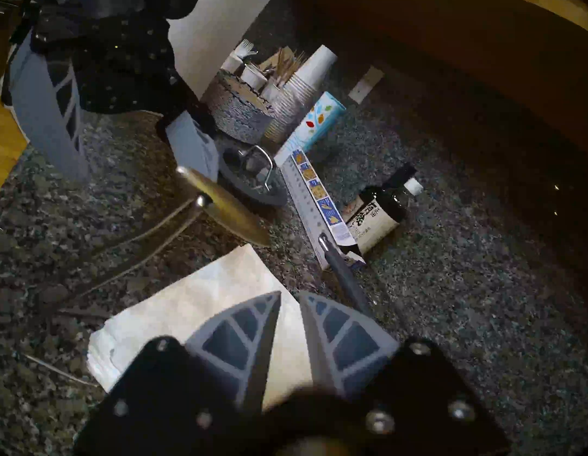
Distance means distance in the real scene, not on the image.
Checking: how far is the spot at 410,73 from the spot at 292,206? 48.4 centimeters
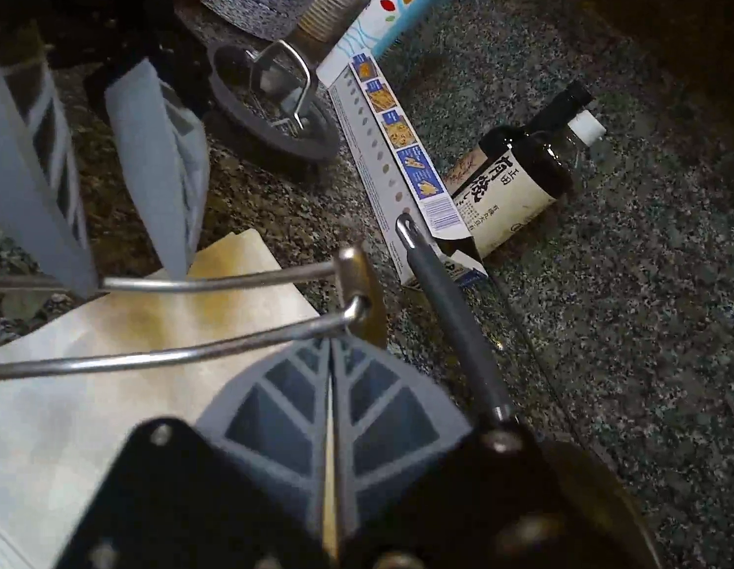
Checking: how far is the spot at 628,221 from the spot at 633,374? 15.1 centimeters
